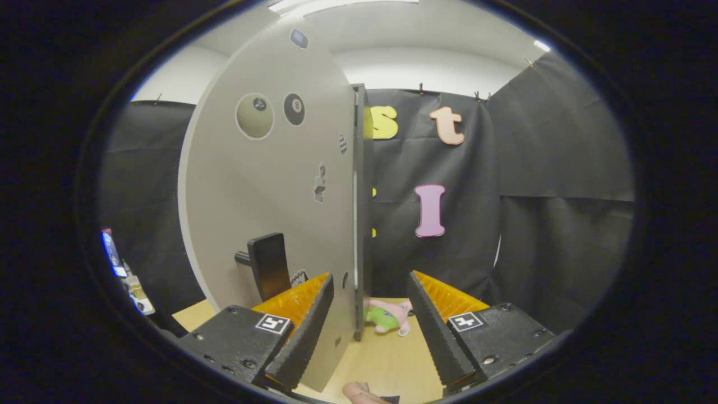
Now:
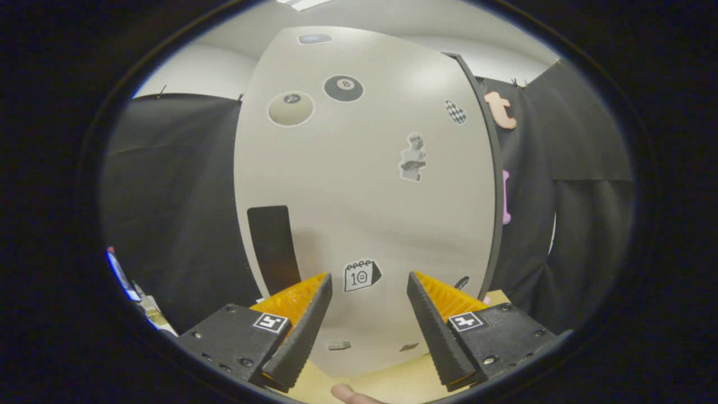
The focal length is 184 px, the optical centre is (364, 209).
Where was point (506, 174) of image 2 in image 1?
[441, 189]
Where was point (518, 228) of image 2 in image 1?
[457, 241]
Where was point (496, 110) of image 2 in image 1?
[443, 126]
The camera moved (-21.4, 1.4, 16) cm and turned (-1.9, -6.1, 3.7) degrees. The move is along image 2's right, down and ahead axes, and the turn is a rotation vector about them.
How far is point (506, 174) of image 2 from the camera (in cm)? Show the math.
Match in image 1: (441, 189)
Lens distortion: too large to triangulate
Depth by eye ≈ 73.1 cm
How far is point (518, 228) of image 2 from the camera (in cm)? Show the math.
Match in image 1: (457, 241)
Lens distortion: too large to triangulate
Depth by eye ≈ 74.8 cm
